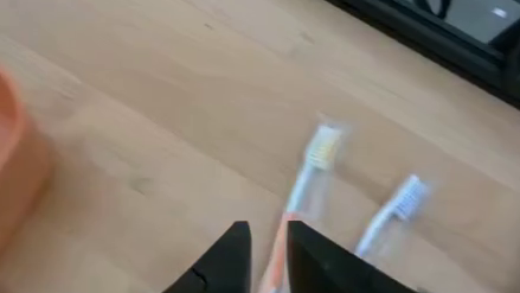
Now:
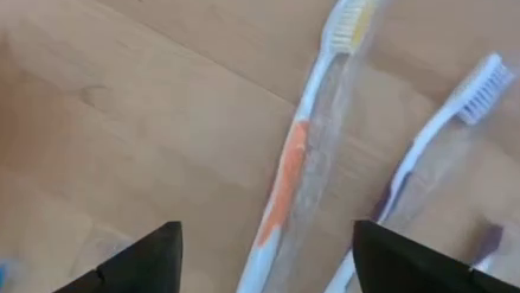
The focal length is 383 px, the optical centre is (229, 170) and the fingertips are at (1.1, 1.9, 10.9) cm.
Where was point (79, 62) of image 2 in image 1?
[134, 161]
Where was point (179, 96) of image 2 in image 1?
[204, 190]
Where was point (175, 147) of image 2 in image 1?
[200, 226]
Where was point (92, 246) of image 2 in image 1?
out of view
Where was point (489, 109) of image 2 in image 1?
[414, 210]
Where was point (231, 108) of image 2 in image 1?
[240, 200]
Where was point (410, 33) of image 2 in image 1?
[361, 158]
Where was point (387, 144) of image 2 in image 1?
[347, 231]
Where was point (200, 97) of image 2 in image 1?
[219, 191]
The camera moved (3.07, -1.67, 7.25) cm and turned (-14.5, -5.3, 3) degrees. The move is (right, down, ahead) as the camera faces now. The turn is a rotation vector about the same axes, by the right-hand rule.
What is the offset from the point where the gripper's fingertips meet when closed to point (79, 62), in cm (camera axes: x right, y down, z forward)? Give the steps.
Match in image 1: (134, 161)
Lens distortion: small
Without the rotation = (134, 161) rotated by (14.5, 5.3, -3) degrees = (165, 67)
Parallax in x = 165 - 79 = 86 px
Pixels from centre = 165 - 229 = -64 px
Depth = (focal length · move right - pixels from centre · move ahead) / parallax = (383 · 3.07 - (-64) · 7.25) / 86 = (1175.81 - (-464)) / 86 = 1639.81 / 86 = 19.1 cm
Right of the camera = (x - centre x) · depth / focal length = (79 - 229) · 19.1 / 383 = -7.5 cm
Down from the camera = (y - centre y) · depth / focal length = (62 - 170) · 19.1 / 383 = -5.4 cm
Offset = (right, down, depth) - fingertips = (-7.5, -5.4, 19.1) - (1.1, 1.9, 10.9) = (-8.6, -7.3, 8.2) cm
Between the fingers? no
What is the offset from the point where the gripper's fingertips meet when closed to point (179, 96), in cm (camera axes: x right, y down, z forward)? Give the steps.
Match in image 1: (204, 190)
Lens distortion: small
Without the rotation = (204, 190) rotated by (14.5, 5.3, -3) degrees = (238, 92)
Parallax in x = 238 - 179 = 59 px
Pixels from centre = 238 - 229 = 9 px
Depth = (focal length · move right - pixels from centre · move ahead) / parallax = (383 · 3.07 - 9 · 7.25) / 59 = (1175.81 - 65.25) / 59 = 1110.56 / 59 = 18.8 cm
Right of the camera = (x - centre x) · depth / focal length = (179 - 229) · 18.8 / 383 = -2.5 cm
Down from the camera = (y - centre y) · depth / focal length = (96 - 170) · 18.8 / 383 = -3.6 cm
Offset = (right, down, depth) - fingertips = (-2.5, -3.6, 18.8) - (1.1, 1.9, 10.9) = (-3.6, -5.5, 7.9) cm
Between the fingers? no
